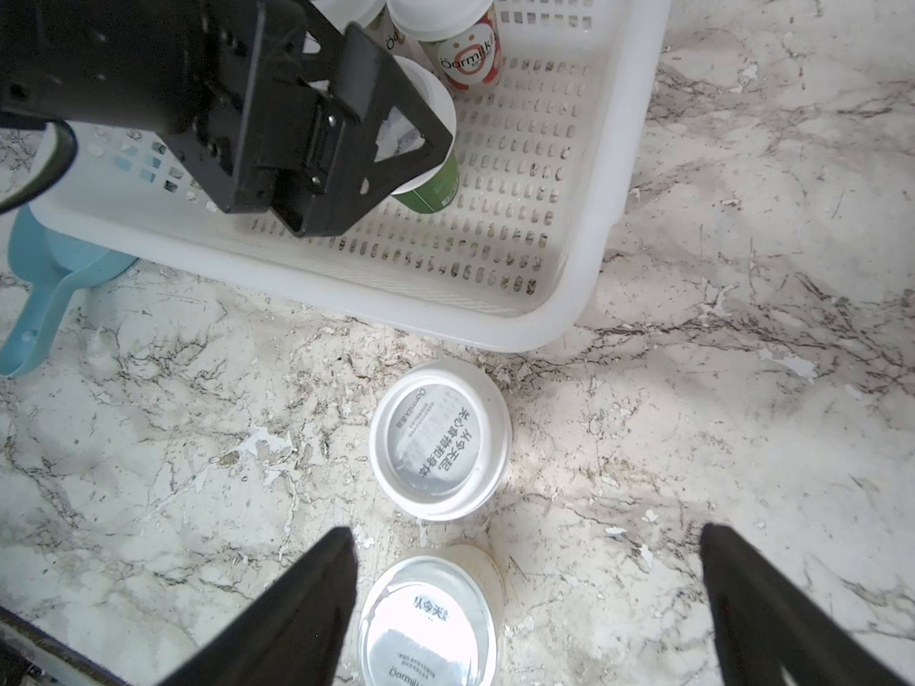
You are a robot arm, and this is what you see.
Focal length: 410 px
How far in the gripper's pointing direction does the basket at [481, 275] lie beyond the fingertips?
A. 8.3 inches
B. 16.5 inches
A

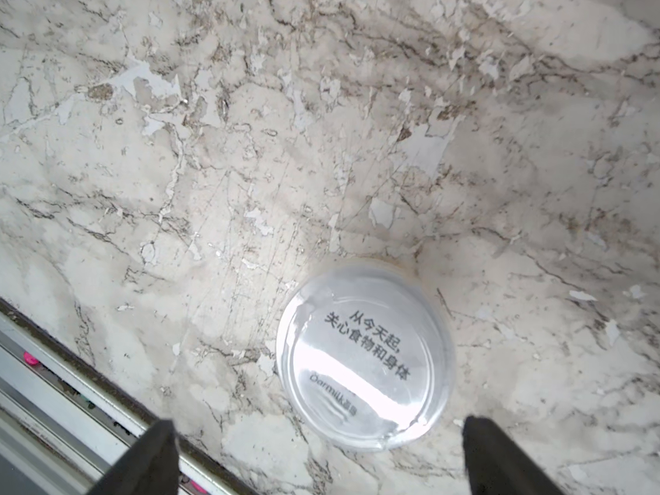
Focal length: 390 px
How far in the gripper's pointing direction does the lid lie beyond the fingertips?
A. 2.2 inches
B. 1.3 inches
A

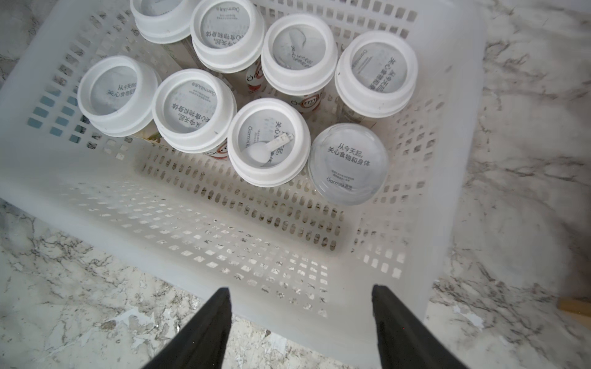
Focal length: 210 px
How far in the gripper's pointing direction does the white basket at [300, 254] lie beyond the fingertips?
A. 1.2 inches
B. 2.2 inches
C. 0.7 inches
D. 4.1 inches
D

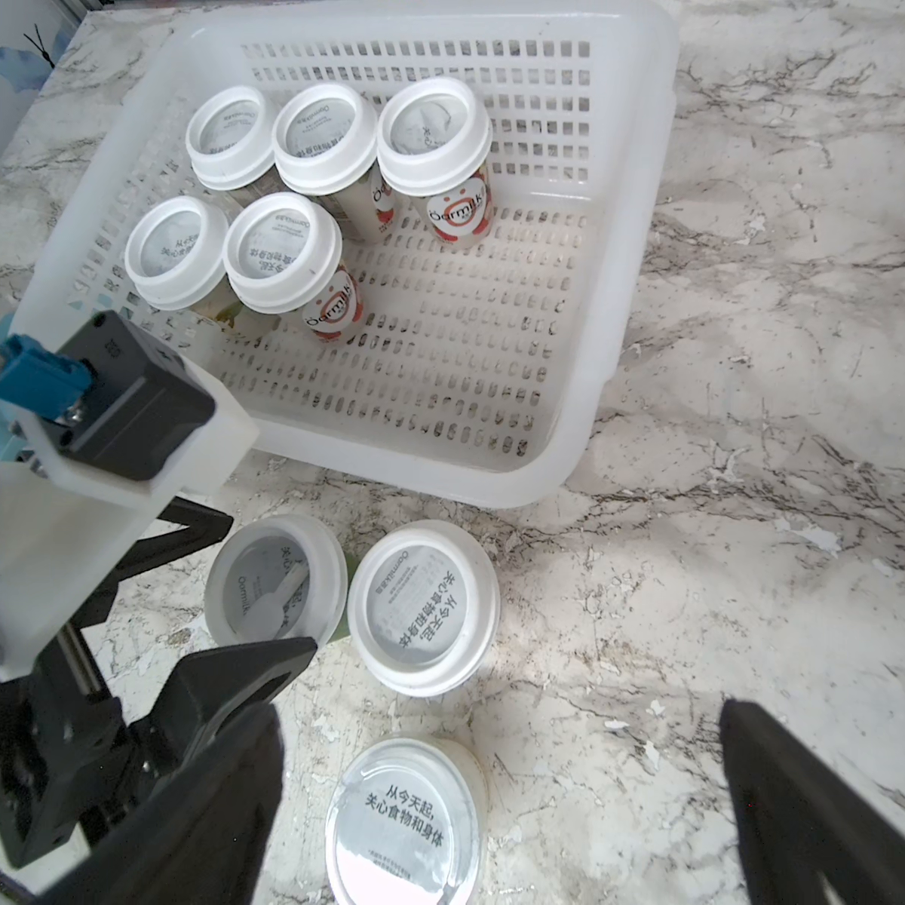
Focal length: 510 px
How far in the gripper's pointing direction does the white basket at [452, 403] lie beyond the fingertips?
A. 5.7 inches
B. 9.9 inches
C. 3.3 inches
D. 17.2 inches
B

